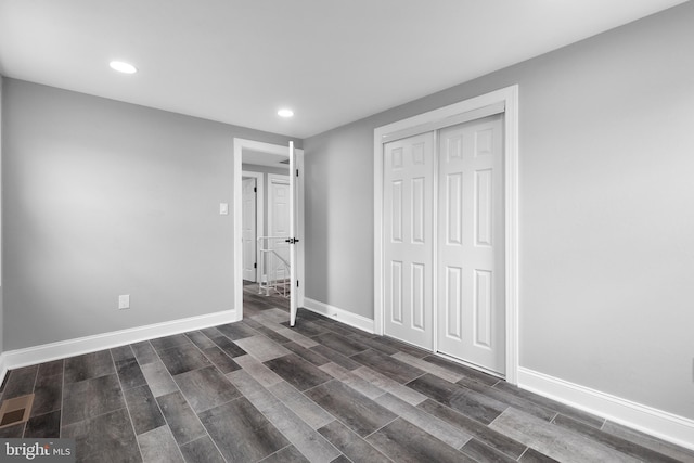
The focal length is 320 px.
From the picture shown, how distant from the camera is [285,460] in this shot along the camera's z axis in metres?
1.60

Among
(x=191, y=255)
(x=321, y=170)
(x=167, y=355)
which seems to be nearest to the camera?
(x=167, y=355)

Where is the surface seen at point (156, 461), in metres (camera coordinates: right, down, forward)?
(-0.95, 1.15, 1.59)

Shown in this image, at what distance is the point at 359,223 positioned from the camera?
3680 millimetres

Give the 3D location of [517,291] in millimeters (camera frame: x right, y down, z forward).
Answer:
(1262, 441, 2348)

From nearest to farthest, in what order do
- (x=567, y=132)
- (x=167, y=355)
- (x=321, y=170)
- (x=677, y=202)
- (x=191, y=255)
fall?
(x=677, y=202)
(x=567, y=132)
(x=167, y=355)
(x=191, y=255)
(x=321, y=170)

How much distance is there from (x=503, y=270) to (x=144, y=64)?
3128 mm

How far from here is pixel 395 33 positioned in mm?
1989

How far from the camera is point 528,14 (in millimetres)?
1803

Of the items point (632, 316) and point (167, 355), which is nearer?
point (632, 316)

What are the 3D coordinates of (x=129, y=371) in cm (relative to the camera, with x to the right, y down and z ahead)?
(-176, 113, 257)

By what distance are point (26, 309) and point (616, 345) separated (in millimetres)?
4411

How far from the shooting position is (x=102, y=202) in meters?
3.02

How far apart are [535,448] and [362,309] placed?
213 cm

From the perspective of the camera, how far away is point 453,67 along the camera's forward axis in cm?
242

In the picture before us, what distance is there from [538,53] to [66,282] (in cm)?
425

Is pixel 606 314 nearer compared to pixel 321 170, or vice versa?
pixel 606 314

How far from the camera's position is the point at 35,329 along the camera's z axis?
2713 millimetres

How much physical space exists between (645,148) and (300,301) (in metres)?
3.88

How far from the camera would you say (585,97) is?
204cm

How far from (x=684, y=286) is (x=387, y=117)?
2.60 m

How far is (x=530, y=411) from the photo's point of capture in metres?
2.01
